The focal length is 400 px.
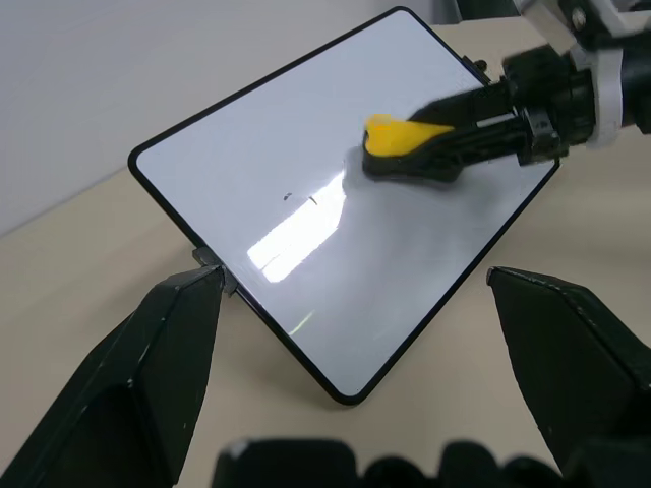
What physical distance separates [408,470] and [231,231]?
0.184 m

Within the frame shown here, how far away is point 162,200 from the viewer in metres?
0.222

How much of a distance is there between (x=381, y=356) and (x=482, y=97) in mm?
163

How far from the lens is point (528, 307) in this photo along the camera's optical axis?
86 millimetres

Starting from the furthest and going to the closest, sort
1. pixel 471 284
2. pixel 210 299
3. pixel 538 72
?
pixel 471 284 → pixel 538 72 → pixel 210 299

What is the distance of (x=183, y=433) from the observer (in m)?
0.073

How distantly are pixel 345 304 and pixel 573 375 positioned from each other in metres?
0.168

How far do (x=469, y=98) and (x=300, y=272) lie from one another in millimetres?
145

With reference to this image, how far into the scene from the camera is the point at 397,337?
0.774ft

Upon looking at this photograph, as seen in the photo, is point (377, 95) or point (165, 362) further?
point (377, 95)

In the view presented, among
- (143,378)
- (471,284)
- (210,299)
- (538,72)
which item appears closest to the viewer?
(143,378)

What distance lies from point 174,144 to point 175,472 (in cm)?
20.2

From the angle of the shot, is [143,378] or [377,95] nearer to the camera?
[143,378]

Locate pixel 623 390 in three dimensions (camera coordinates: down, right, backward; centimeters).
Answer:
(2.2, 4.6, -6.0)

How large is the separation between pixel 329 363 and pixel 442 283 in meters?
0.089

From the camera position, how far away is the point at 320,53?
0.288 metres

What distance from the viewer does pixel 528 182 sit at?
29.5 centimetres

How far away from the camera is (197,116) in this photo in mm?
245

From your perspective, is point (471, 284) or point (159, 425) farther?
point (471, 284)

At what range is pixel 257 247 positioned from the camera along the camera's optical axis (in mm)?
230

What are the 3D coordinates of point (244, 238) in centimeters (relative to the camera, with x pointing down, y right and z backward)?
(-0.5, -4.5, -23.0)

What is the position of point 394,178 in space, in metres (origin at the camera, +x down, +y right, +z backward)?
(-0.045, 0.046, -0.265)

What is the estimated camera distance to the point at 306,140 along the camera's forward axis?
0.858 ft
